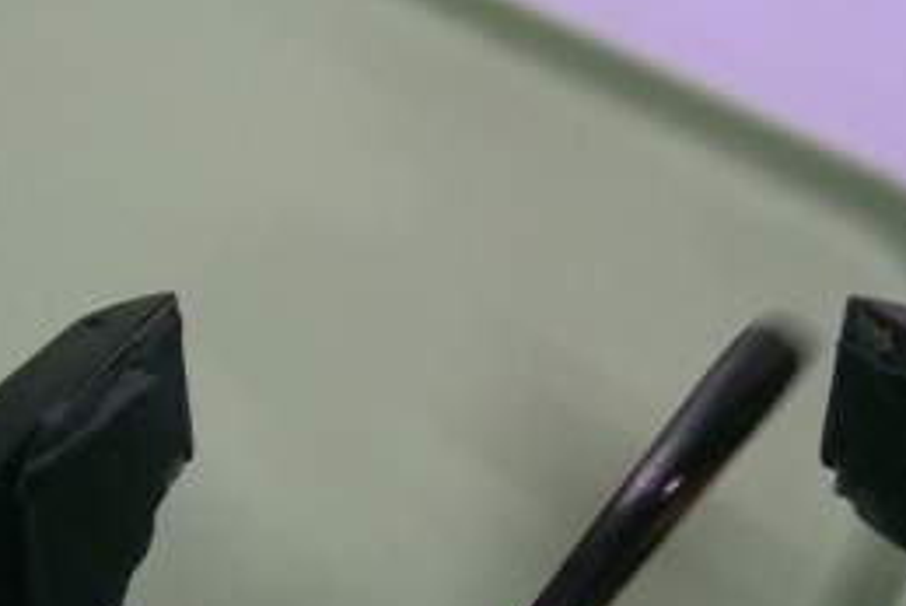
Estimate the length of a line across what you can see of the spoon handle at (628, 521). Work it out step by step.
Real size ≈ 1.1 cm
Edges: (610, 506), (658, 546)
Size in pixels = √((658 - 610)² + (546 - 506)²) = 62 px
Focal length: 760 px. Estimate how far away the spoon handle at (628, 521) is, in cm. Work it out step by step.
Distance from the camera = focal length × real size / size in pixels = 760 × 1.1 / 62 = 13.5 cm
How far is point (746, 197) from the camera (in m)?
0.168
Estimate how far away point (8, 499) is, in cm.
6.1
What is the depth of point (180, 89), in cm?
19.6
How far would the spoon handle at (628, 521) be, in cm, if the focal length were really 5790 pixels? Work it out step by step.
Distance from the camera = focal length × real size / size in pixels = 5790 × 1.1 / 62 = 102.7 cm
